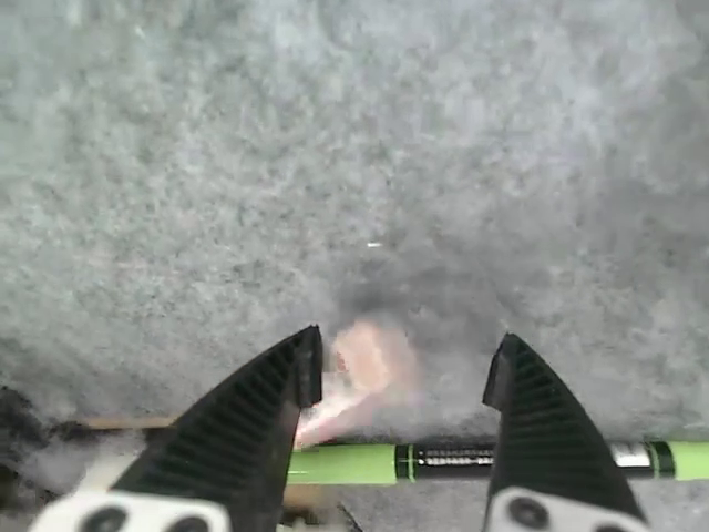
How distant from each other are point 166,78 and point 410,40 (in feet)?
0.152

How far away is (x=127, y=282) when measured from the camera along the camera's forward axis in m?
0.125

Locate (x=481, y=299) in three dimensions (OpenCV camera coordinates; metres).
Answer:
(0.028, 0.008, 0.119)

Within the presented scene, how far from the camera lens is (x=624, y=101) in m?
0.090

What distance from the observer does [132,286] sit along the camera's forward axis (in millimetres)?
126

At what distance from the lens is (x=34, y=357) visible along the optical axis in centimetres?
14.6

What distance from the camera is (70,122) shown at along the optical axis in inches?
4.01

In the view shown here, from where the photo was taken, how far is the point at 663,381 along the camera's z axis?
12.8 cm

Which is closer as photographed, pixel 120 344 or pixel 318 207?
pixel 318 207

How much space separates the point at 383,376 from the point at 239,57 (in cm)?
7.3

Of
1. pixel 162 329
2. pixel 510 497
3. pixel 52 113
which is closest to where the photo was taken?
pixel 510 497

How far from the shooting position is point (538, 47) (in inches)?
3.41

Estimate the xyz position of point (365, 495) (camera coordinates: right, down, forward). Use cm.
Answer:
(0.0, 7.8, 17.0)

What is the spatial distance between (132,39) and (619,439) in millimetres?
155

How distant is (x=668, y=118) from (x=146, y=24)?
96 mm

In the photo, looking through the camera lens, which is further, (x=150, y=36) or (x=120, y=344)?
(x=120, y=344)

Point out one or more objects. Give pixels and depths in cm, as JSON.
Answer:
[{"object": "green pen", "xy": [456, 460], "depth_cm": 14.2}]

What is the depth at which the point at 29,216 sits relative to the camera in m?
0.116
